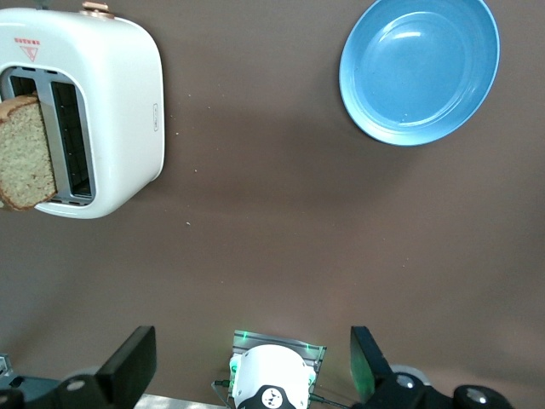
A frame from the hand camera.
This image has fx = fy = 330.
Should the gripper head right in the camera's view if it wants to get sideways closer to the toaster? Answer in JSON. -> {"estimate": "no"}
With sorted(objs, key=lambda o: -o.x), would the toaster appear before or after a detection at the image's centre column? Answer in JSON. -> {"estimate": "after"}
